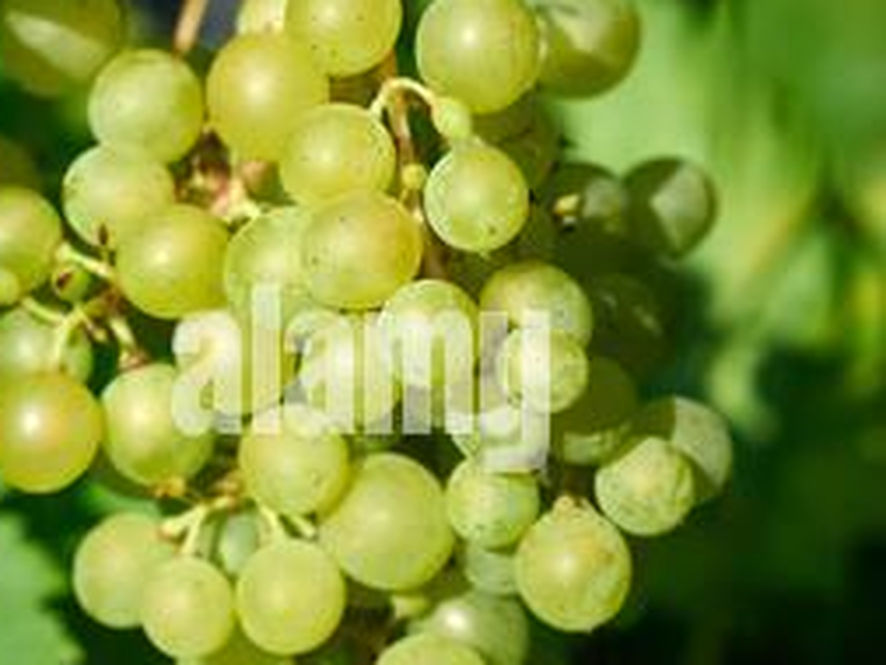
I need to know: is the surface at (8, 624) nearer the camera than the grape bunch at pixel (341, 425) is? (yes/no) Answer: no
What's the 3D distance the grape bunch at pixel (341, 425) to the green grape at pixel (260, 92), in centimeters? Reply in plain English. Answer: The 3D distance between the grape bunch at pixel (341, 425) and the green grape at pixel (260, 92) comes to 4.7 centimeters.
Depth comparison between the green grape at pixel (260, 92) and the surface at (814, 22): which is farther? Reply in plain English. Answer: Of the pair the green grape at pixel (260, 92) and the surface at (814, 22), the one farther out is the surface at (814, 22).
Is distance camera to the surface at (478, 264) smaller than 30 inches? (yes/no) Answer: yes
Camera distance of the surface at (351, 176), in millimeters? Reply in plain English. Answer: The distance from the camera to the surface at (351, 176) is 520 millimeters.
